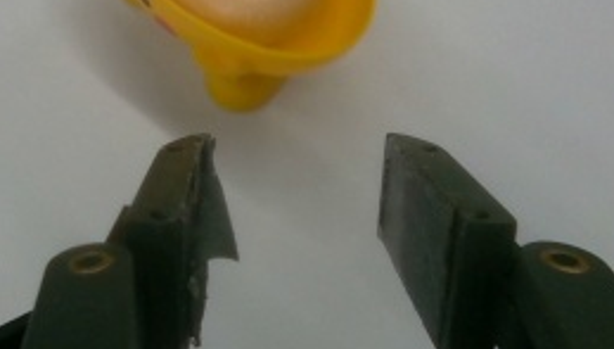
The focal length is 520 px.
Report the depth value at pixel 143,131. In cm, please. Round it.
Answer: Relative to the camera, pixel 143,131 sits at a depth of 19cm.
Along the viewing direction, how far away is pixel 226,119 in cm? Round it.
Answer: Relative to the camera, pixel 226,119 sits at a depth of 20cm.
Under 30cm from the camera, pixel 107,67?
Answer: Yes
Taking depth into account, what's the distance between pixel 107,67 and pixel 226,119 in cm? Round it.
Answer: Straight-line distance, pixel 107,67 to pixel 226,119: 5cm.
What's the z-distance of pixel 122,8 from the camera in cm? Round it.
Answer: In camera coordinates, pixel 122,8 has a depth of 21cm.
